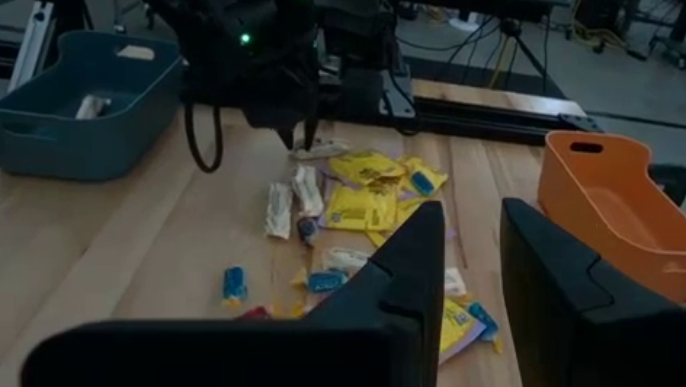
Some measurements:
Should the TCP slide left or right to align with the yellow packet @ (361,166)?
left
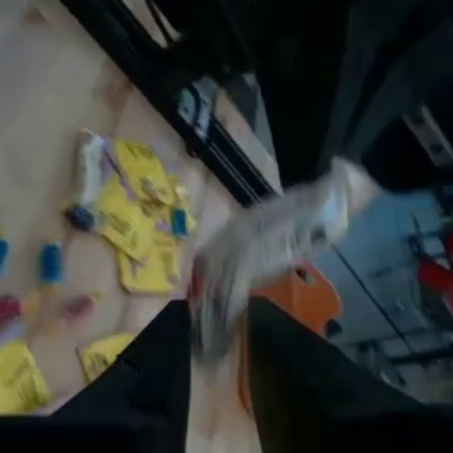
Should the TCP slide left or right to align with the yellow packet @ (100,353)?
left
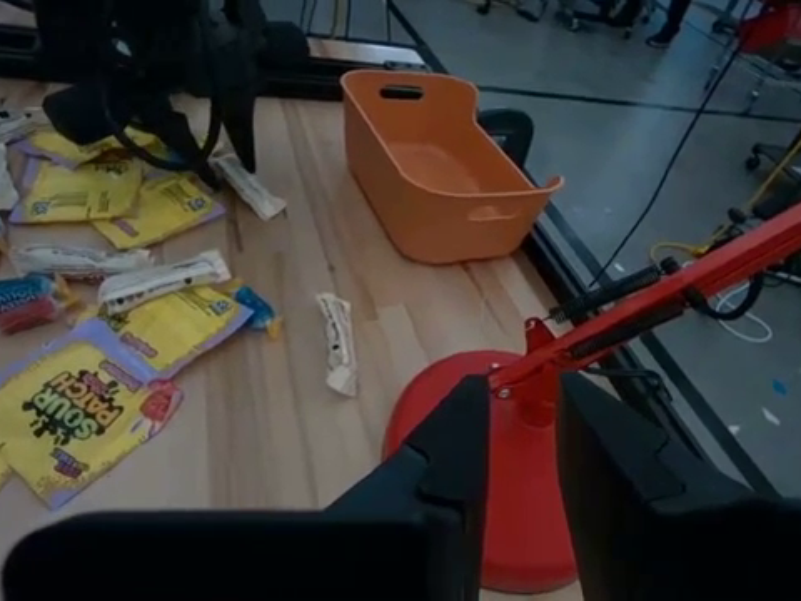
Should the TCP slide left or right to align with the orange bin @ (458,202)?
left
